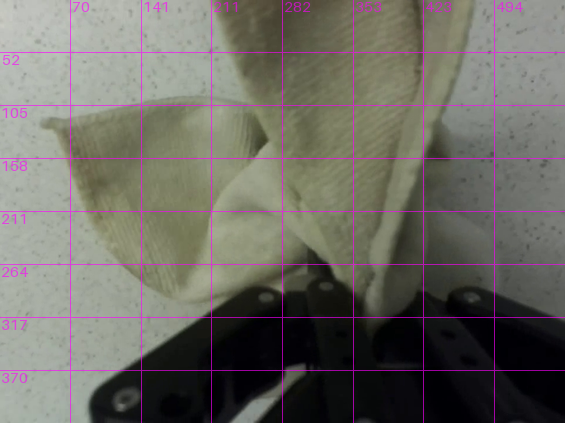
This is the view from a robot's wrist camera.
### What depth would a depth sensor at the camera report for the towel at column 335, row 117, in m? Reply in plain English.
It's about 0.137 m away.

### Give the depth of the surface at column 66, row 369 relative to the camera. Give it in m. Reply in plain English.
Maybe 0.233 m.

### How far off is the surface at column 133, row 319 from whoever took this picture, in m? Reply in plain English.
The camera is 0.227 m from the surface at column 133, row 319.

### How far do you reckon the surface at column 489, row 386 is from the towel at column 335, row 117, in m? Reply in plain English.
roughly 0.086 m

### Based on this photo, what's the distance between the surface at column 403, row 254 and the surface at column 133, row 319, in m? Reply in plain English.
Roughly 0.157 m.

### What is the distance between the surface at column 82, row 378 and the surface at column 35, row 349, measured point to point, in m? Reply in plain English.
Looks like 0.031 m.

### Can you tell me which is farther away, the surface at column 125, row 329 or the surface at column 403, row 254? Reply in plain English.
The surface at column 125, row 329 is deeper.

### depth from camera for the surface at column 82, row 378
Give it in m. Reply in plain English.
That's 0.235 m.

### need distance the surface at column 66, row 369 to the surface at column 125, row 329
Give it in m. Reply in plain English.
Just about 0.043 m.

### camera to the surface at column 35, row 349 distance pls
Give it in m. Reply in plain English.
Approximately 0.231 m.

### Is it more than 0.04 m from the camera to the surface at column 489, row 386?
Yes.

